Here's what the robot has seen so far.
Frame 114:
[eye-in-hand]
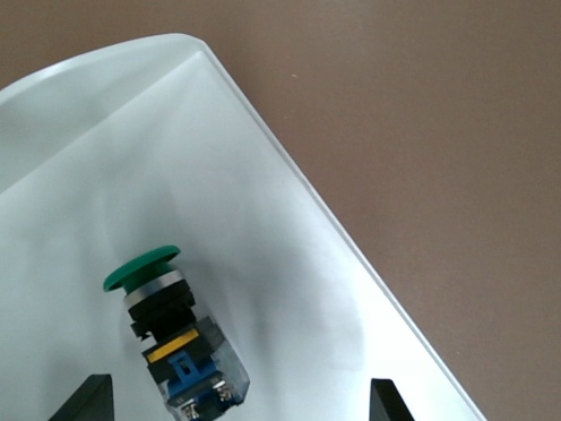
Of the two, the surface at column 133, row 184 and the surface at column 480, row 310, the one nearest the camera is the surface at column 133, row 184.
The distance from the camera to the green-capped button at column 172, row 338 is 18.4 cm.
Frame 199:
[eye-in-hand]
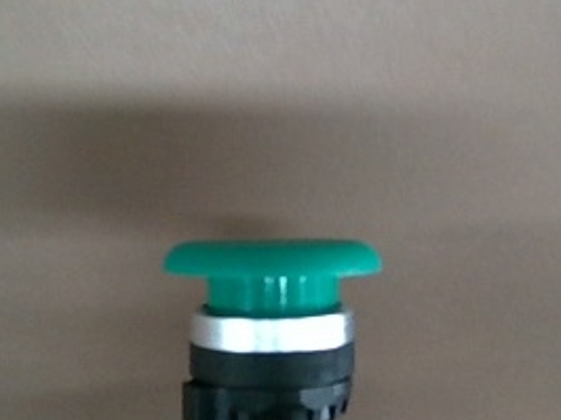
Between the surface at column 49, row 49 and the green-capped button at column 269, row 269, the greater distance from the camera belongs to the surface at column 49, row 49.
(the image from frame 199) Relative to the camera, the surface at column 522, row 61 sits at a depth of 21.6 cm.
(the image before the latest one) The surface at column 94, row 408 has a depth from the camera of 13.2 cm.
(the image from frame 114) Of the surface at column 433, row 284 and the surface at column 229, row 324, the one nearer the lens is the surface at column 229, row 324.
